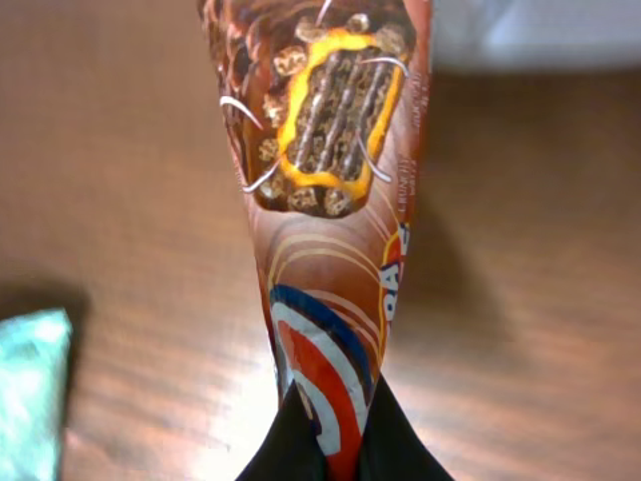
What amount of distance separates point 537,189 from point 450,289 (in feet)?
0.156

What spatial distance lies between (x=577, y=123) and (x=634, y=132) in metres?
0.019

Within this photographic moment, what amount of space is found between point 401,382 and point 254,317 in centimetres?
6.3

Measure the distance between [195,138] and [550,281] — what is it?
146 mm

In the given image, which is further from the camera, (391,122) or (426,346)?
(426,346)

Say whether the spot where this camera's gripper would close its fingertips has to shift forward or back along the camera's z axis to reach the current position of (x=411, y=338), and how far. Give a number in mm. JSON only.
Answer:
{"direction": "forward", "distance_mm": 69}

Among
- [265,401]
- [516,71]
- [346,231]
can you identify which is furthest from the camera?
[265,401]

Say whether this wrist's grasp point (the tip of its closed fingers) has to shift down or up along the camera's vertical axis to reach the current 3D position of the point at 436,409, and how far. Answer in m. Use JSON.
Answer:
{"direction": "down", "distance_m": 0.030}

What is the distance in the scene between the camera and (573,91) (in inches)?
5.92

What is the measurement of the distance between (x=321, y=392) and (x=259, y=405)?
0.404ft

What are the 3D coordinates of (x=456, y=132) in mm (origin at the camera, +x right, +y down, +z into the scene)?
(50, -40, 158)

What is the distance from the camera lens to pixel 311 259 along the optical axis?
0.062 metres

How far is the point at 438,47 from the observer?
0.157m

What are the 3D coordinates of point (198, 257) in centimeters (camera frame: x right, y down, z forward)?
(-5.0, 0.7, 17.7)

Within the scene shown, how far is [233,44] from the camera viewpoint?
0.065 m

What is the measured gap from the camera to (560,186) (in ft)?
0.500

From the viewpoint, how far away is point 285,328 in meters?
0.065

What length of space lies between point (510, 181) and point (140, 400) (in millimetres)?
173

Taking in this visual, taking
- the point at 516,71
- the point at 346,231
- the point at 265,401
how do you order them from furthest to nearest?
1. the point at 265,401
2. the point at 516,71
3. the point at 346,231

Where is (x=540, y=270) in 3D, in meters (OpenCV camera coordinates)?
(0.080, 0.011, 0.155)

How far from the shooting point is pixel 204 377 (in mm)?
179

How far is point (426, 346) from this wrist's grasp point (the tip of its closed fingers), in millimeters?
78

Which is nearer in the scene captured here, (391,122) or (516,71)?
(391,122)

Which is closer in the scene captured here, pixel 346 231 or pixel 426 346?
pixel 346 231

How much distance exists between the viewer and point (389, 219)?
6.4 centimetres

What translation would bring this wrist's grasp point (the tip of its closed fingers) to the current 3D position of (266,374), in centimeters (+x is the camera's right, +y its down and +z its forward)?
(-2.4, 1.9, 8.0)

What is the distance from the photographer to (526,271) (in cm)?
15.6
